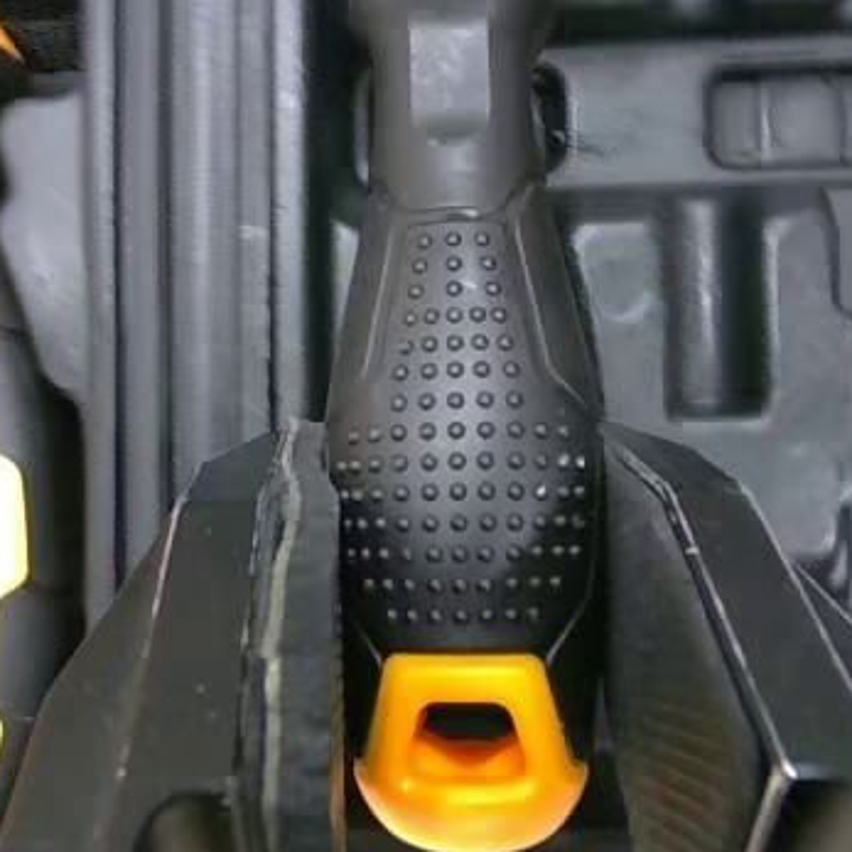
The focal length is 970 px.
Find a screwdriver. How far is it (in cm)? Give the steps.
Position in the image: (465, 389)
Endpoints: (342, 325), (580, 325)
Apparent span = 580 - 342 = 238 px
Real span ~ 2.2 cm
Depth = focal length * real span / apparent span = 970 * 2.2 / 238 = 9.0 cm
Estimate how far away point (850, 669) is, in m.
0.06
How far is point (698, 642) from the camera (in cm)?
6.3
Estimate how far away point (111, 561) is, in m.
0.11
